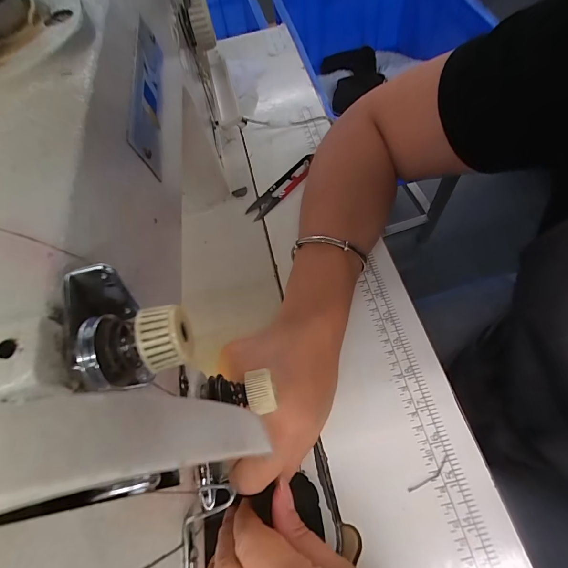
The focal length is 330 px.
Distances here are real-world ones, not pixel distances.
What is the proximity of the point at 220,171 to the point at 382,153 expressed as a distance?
16.7 centimetres

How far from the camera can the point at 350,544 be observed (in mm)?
222

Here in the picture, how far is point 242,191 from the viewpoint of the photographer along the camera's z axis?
14.54 inches

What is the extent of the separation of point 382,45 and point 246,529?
1.099 meters

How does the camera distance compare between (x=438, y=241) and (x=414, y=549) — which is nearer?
(x=414, y=549)

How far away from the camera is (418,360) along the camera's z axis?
0.272m

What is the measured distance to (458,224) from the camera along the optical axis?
101.6cm

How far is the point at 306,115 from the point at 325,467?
1.294ft

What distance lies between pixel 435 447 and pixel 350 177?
0.753 feet

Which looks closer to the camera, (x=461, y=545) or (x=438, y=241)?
(x=461, y=545)

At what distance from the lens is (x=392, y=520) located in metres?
0.226

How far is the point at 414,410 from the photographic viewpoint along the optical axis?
25.5 cm

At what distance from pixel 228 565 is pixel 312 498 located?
7.9cm

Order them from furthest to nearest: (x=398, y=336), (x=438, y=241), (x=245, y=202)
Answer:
(x=438, y=241) → (x=245, y=202) → (x=398, y=336)

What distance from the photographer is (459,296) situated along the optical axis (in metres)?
0.488

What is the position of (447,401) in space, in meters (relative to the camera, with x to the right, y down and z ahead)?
(0.128, 0.092, 0.256)

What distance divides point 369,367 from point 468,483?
10.2cm

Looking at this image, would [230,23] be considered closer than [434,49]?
Yes

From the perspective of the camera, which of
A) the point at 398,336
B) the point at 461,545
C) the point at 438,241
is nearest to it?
the point at 461,545

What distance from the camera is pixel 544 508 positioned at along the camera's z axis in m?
0.293

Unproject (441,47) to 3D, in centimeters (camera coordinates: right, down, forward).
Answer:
(40.2, -60.5, 83.4)

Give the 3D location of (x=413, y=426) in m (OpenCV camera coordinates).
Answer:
(0.099, 0.109, 0.250)

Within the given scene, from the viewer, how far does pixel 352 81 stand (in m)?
0.813
